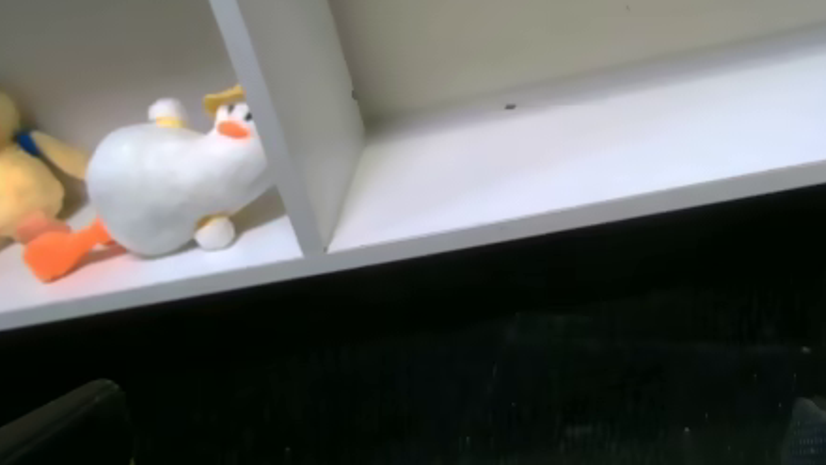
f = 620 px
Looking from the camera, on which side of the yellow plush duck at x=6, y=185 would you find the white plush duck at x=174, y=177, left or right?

Right

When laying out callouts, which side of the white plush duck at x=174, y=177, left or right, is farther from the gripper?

Left

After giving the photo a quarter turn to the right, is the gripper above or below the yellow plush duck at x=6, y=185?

Below

